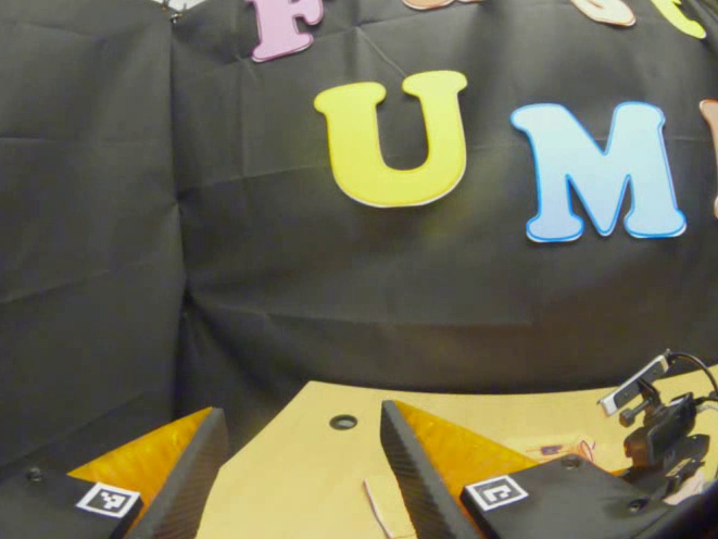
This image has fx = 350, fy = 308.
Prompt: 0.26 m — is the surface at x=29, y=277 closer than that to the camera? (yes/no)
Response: No

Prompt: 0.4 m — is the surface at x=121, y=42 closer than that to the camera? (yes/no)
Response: No

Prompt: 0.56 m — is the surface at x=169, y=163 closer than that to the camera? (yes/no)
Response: No

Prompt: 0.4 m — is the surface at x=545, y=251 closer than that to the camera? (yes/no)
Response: No

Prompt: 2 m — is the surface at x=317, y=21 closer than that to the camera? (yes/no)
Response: Yes

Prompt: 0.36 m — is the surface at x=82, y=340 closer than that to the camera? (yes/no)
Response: No

